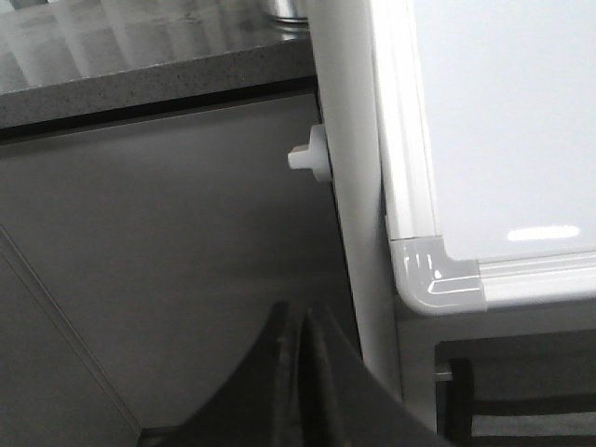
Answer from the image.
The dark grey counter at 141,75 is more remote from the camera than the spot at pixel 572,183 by 12.2 inches.
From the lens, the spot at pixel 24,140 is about 21.4 inches away.
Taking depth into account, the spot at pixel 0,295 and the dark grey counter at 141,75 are 16.6 inches apart.
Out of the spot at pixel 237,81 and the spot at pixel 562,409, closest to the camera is the spot at pixel 562,409.
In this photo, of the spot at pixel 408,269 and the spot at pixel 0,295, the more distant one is the spot at pixel 0,295.
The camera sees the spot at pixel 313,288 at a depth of 26.5 inches.
